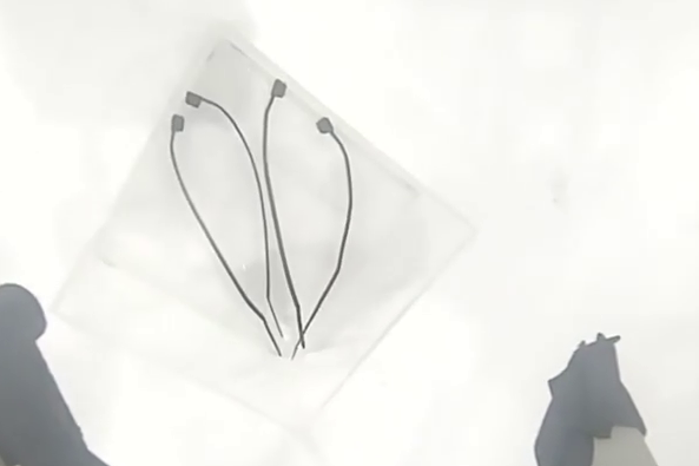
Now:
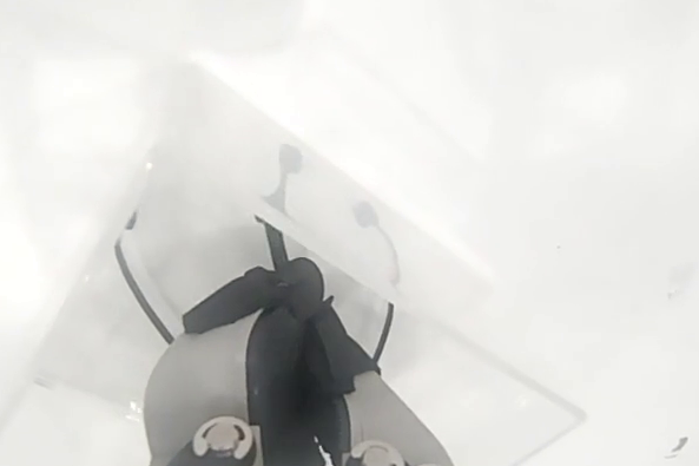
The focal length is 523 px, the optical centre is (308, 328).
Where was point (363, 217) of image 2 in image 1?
[323, 126]
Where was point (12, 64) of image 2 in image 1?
[108, 27]
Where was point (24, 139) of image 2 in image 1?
[110, 77]
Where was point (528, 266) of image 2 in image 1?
[445, 173]
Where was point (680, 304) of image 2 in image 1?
[562, 207]
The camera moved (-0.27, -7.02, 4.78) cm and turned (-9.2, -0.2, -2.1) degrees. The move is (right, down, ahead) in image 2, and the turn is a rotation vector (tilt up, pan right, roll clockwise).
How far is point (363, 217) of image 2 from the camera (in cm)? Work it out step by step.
Match in image 1: (323, 126)
Lens distortion: small
Corrected for the turn = (323, 126) rotated by (9.2, 0.2, 2.1) degrees = (336, 23)
Disparity in y = 23 - 217 = -194 px
Pixels from centre = 23 - 328 = -305 px
Depth = (focal length × move down - pixels from centre × move ahead) / disparity = (523 × (-7.02) - (-305) × 4.78) / (-194) = (-3671.46 - (-1457.9)) / (-194) = -2213.56 / (-194) = 11.4 cm
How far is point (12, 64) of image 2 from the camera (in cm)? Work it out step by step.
Match in image 1: (108, 27)
Lens distortion: small
Corrected for the turn = (108, 27) rotated by (9.2, 0.2, 2.1) degrees = (101, -105)
Disparity in y = -105 - 64 = -169 px
Pixels from centre = -105 - 328 = -433 px
Depth = (focal length × move down - pixels from centre × move ahead) / disparity = (523 × (-7.02) - (-433) × 4.78) / (-169) = (-3671.46 - (-2069.74)) / (-169) = -1601.72 / (-169) = 9.5 cm
